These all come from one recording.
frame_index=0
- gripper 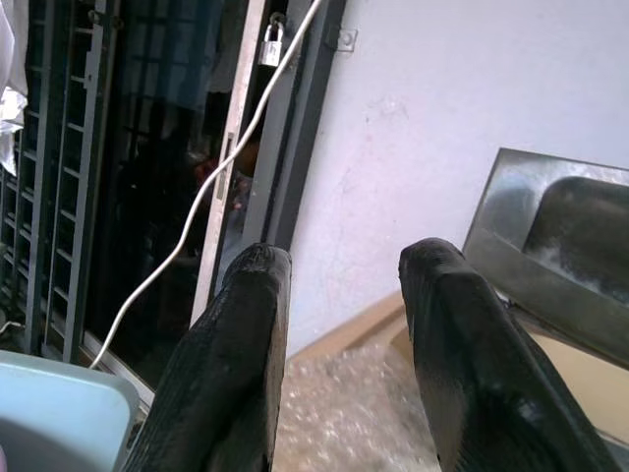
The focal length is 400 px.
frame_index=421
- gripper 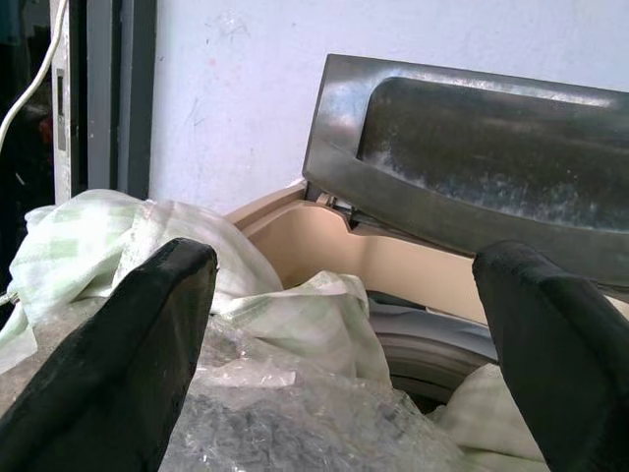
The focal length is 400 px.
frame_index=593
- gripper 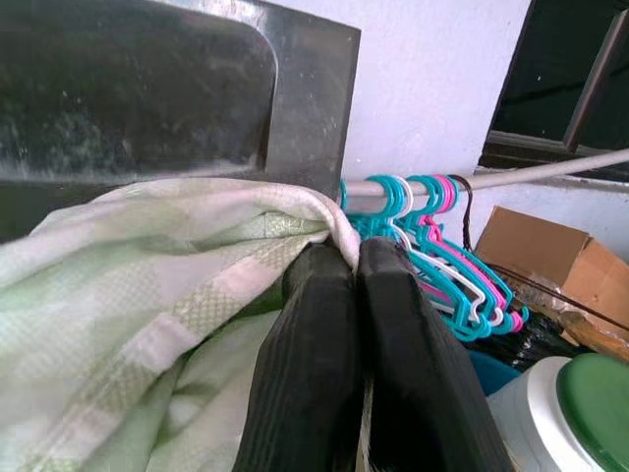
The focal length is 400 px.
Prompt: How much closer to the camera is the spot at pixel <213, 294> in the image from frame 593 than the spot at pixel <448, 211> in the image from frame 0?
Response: 54.3cm.

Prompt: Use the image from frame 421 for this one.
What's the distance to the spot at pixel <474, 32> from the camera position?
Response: 53.8cm.

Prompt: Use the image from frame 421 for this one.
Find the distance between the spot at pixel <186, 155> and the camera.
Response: 70.5cm.

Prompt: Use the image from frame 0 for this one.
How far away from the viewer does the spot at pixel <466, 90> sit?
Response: 62.2cm.

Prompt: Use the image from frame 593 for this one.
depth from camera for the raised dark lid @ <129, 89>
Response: 23.2cm.

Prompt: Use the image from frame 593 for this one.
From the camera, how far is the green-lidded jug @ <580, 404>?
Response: 30.4cm.

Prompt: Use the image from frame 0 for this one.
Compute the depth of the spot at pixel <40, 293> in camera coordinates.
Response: 129.6cm.

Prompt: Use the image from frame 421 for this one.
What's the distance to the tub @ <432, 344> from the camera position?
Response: 42.8cm.

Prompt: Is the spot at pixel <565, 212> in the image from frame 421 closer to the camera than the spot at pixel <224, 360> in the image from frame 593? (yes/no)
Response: No.

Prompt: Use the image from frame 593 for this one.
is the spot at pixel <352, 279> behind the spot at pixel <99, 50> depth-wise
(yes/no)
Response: No.

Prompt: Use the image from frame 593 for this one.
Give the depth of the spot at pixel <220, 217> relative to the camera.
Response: 9.4cm.

